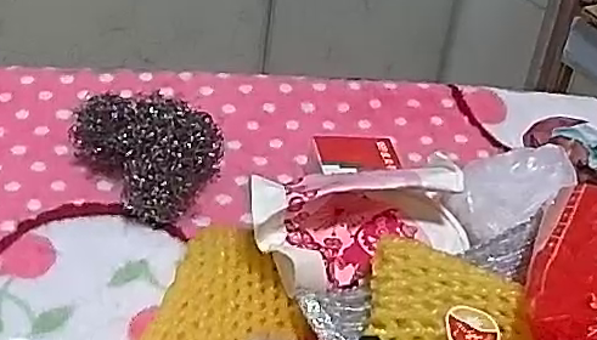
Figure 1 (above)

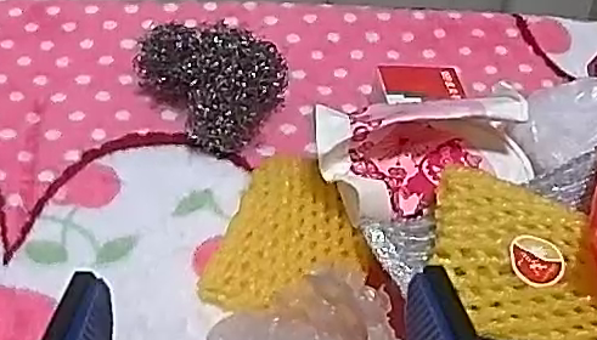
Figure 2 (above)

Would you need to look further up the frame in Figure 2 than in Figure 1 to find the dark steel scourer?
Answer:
Yes
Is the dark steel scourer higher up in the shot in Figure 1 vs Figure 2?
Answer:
No
